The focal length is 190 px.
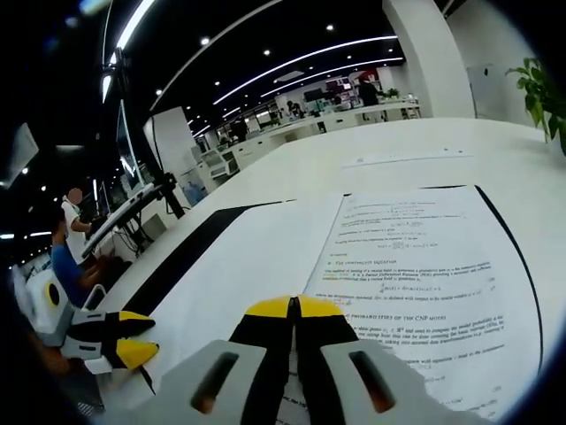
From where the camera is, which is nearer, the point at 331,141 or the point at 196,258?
the point at 196,258

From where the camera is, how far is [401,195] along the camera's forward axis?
188mm

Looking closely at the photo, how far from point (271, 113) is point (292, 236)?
5975 millimetres

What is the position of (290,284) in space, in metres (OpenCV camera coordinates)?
(0.000, 0.054, 0.144)

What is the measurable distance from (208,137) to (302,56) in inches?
146.11

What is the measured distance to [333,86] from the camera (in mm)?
3794

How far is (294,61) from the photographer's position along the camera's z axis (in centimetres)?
366.2

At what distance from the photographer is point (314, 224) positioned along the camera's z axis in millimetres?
206

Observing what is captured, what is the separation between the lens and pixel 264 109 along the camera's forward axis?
5.208m

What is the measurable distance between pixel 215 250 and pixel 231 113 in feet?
20.499

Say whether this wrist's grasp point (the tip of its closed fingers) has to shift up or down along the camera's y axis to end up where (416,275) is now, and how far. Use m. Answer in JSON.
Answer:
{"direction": "up", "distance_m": 0.022}

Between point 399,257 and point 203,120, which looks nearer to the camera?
point 399,257

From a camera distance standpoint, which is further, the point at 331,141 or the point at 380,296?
the point at 331,141

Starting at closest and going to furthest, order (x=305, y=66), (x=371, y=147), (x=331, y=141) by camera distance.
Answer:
1. (x=371, y=147)
2. (x=331, y=141)
3. (x=305, y=66)

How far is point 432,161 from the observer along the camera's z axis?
0.253m

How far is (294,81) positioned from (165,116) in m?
4.092

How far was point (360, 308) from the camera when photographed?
10.3 centimetres

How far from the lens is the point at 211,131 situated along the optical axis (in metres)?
5.123

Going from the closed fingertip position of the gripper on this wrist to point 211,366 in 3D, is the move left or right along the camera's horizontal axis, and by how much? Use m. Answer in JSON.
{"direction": "left", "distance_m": 0.029}

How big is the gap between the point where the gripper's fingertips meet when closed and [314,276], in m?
0.027

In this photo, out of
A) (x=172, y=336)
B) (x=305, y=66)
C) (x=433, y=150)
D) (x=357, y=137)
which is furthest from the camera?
(x=305, y=66)

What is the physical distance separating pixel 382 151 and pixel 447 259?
34.0 centimetres

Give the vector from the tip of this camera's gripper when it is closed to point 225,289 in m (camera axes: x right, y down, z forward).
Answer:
(-0.069, 0.010, 0.043)

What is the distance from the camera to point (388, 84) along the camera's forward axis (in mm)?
4447

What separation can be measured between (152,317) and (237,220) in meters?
0.206

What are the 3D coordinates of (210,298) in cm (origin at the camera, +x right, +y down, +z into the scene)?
(-8.0, 8.2, 16.2)

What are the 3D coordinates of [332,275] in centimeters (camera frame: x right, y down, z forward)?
(3.3, 4.5, 13.5)
